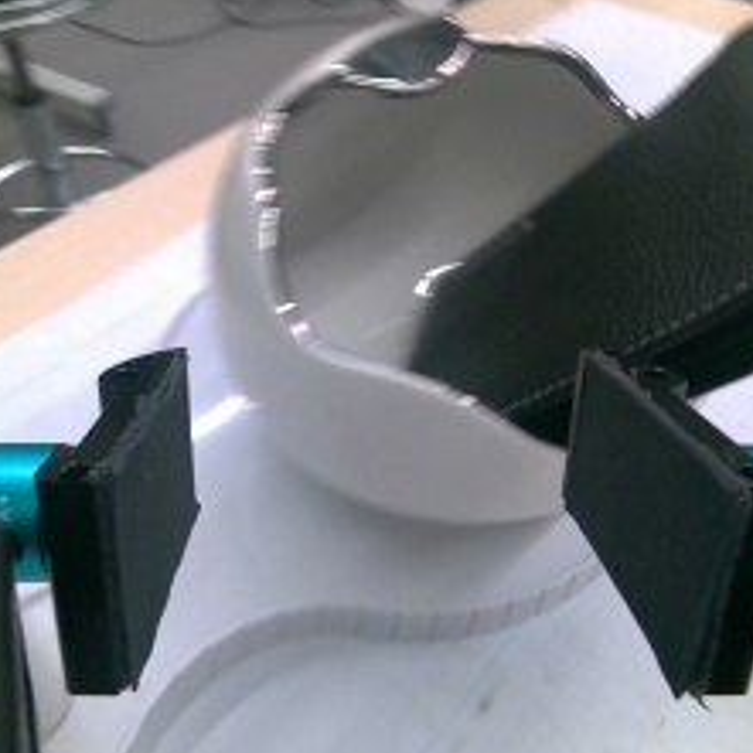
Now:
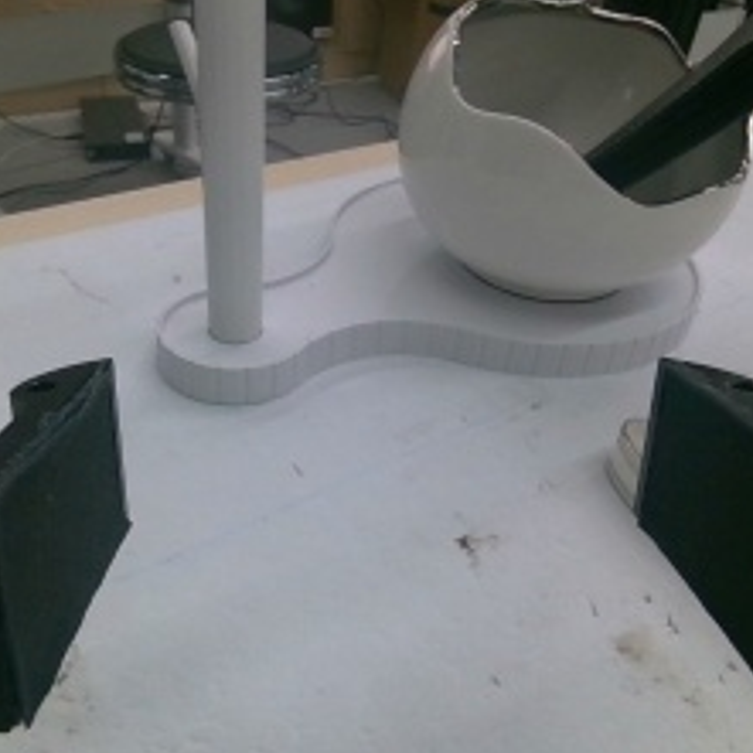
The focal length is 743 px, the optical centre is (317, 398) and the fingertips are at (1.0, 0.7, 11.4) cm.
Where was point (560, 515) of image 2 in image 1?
out of view
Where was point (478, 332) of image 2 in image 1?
[374, 607]
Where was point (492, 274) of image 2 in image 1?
[367, 501]
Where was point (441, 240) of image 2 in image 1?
[294, 459]
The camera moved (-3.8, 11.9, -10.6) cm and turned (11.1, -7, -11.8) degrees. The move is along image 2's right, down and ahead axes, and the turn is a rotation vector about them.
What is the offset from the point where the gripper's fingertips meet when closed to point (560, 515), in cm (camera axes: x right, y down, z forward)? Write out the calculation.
Same point in image 1: out of view, so can't triangulate
Depth by eye ~ 22.8 cm
Right of the camera = (x - centre x) * depth / focal length = (560 - 317) * 22.8 / 743 = 7.5 cm
Down from the camera = (y - centre y) * depth / focal length = (515 - 398) * 22.8 / 743 = 3.6 cm
Offset = (right, down, depth) - fingertips = (7.5, 3.6, 22.8) - (1.0, 0.7, 11.4) = (6.5, 2.9, 11.4) cm
Would the fingertips close on that exact spot? no
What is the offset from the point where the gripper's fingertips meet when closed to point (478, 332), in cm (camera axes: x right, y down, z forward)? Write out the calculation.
Same point in image 1: (374, 607)
Lens distortion: small
Corrected for the turn = (374, 607) rotated by (-11.1, 7, 11.8) degrees = (410, 795)
Shift in y = 795 - 332 = 463 px
Pixels from centre = 795 - 398 = 397 px
Depth = (focal length * move down - pixels from centre * move ahead) / shift = (743 * 11.9 - 397 * (-10.6)) / 463 = (8841.7 - (-4208.2)) / 463 = 13049.9 / 463 = 28.2 cm
Right of the camera = (x - centre x) * depth / focal length = (478 - 317) * 28.2 / 743 = 6.1 cm
Down from the camera = (y - centre y) * depth / focal length = (332 - 398) * 28.2 / 743 = -2.5 cm
Offset = (right, down, depth) - fingertips = (6.1, -2.5, 28.2) - (1.0, 0.7, 11.4) = (5.1, -3.2, 16.8) cm
Would the fingertips close on that exact spot? no
